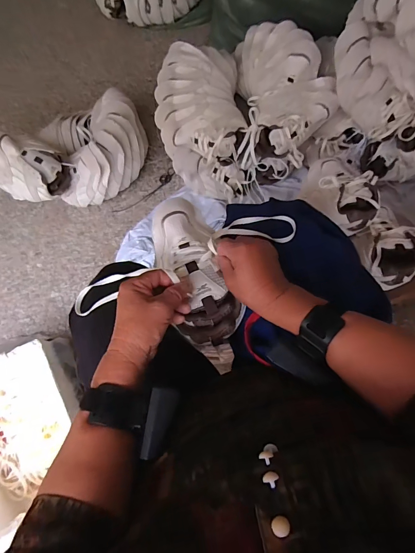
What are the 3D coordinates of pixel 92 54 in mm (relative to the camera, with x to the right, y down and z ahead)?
(-426, -822, 1208)

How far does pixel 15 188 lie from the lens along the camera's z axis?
2.800 ft

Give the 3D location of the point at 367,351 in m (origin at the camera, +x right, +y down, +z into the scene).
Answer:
(0.154, 0.072, 0.314)

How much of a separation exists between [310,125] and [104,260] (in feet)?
2.149

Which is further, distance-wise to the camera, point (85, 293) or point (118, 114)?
point (118, 114)

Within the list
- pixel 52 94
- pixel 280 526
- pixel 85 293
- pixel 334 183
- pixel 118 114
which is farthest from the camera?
pixel 52 94

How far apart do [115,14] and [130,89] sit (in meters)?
0.291

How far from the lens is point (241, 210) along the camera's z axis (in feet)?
1.816

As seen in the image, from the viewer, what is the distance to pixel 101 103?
0.944 m

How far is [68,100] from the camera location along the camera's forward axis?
3.715 ft

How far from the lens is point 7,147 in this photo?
803 mm

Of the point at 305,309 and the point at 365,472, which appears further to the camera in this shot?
the point at 305,309

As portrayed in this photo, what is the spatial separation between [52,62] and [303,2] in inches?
35.56

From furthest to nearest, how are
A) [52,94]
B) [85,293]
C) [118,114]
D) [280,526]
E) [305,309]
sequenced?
[52,94] > [118,114] > [85,293] > [305,309] > [280,526]

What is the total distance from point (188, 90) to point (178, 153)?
147 mm

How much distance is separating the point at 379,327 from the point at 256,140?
62.7 centimetres

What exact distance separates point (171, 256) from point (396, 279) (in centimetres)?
45.8

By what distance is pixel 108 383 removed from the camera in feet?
1.051

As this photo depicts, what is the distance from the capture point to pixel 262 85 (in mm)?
813

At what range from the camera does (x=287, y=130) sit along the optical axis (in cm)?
77.7

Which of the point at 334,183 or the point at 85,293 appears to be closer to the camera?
the point at 85,293

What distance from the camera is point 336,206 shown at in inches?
26.88

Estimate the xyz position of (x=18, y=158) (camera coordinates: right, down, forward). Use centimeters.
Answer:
(-47.3, -29.4, 81.6)
